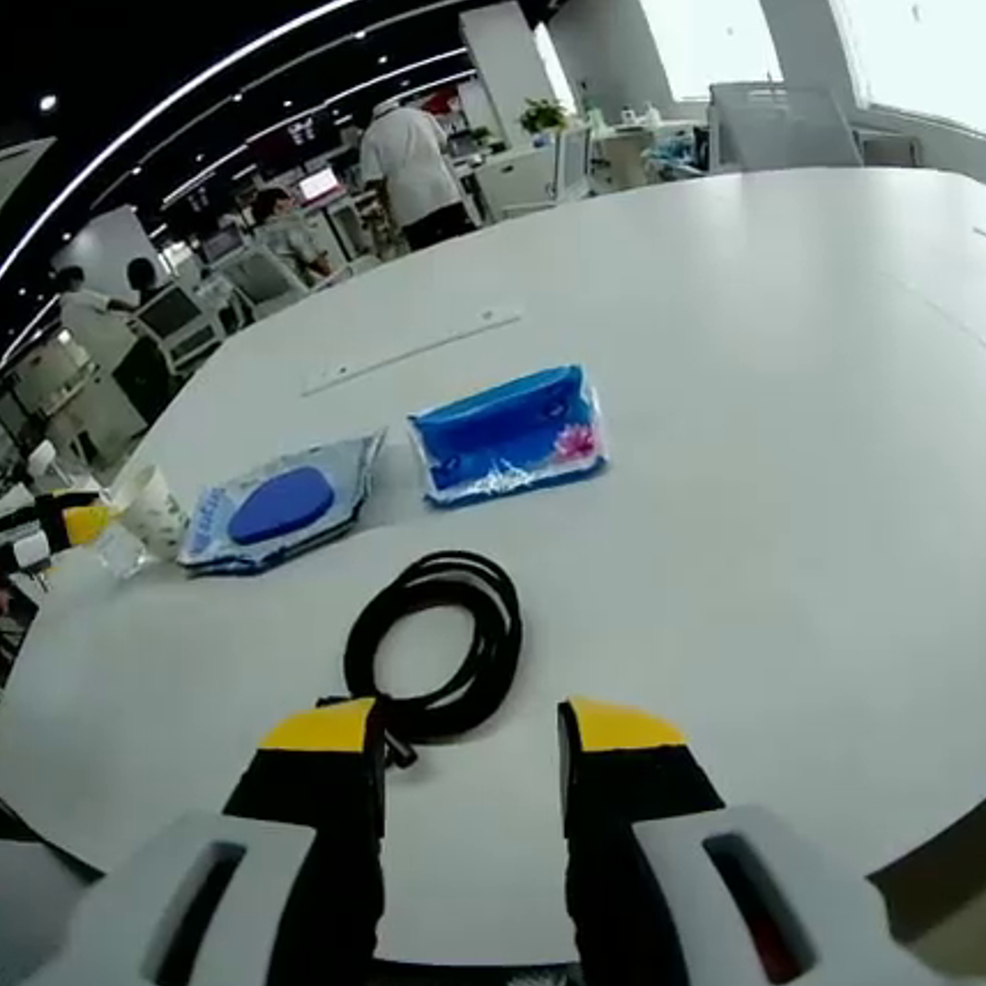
Can you measure the blue pack located at (510, 431) to the wet wipes pack located at (275, 507) (mm)? Just the number.
=> 212
What's the spatial distance between the cup located at (143, 507) and the table located at (874, 413) (mm)? Just the number.
=> 610
What does the blue pack located at (510, 431) measure lengthwise (mm)? Just the number.
=> 134
